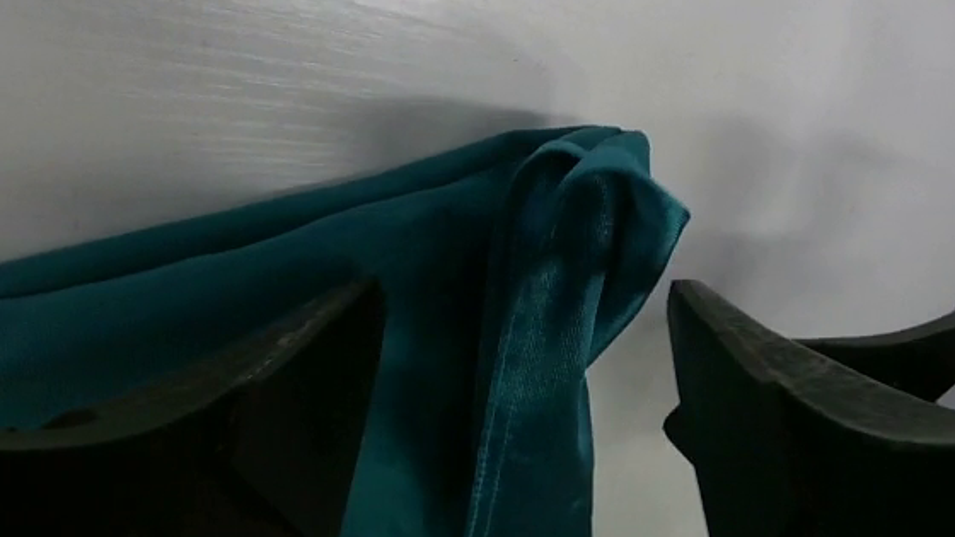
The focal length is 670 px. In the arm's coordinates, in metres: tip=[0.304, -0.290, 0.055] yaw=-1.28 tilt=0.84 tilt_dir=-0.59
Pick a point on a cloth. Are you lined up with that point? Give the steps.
Cloth: at (517, 246)
Where the gripper would land if lowered vertically: (438, 244)
Gap right in the image ≈ 0.007 m
Gap up in the image ≈ 0.004 m
Image right, in the arm's axes = (cos(yaw), sin(yaw)) = (cos(-1.28), sin(-1.28)) = (0.287, -0.958)
Image up, in the arm's axes = (-sin(yaw), cos(yaw)) = (0.958, 0.287)
Move = gap right × image right + gap up × image up = 0.007 × (0.287, -0.958) + 0.004 × (0.958, 0.287) = (0.006, -0.006) m
Goal = tip + move = (0.304, -0.290) + (0.006, -0.006) = (0.310, -0.296) m
Distance to move = √(0.006² + (-0.006)²) = 0.008 m
Lined up (within 0.02 m)? 0.008 < 0.02, so yes
